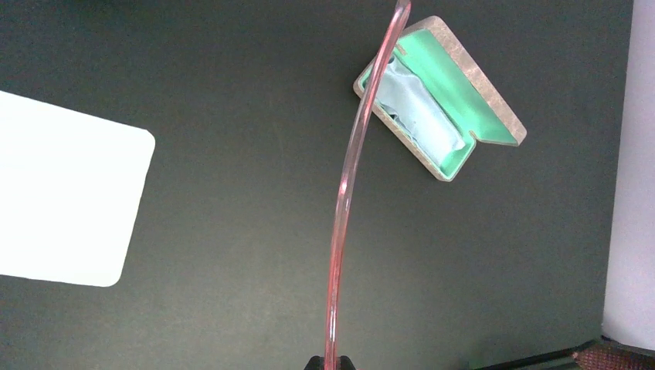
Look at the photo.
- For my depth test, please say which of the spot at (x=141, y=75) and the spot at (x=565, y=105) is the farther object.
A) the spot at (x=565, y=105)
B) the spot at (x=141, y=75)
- A
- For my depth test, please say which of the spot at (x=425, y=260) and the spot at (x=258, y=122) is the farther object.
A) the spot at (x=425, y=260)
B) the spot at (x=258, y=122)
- A
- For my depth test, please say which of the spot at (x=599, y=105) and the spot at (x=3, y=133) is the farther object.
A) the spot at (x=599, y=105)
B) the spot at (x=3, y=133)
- A
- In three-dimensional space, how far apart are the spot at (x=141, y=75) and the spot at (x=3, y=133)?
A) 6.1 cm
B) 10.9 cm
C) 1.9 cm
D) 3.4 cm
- B
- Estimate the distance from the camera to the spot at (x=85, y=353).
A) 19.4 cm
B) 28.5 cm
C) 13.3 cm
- B
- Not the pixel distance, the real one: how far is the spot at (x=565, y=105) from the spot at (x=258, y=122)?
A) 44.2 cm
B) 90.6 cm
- A
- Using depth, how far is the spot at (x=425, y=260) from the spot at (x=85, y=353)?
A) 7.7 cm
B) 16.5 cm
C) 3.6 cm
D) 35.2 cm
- D
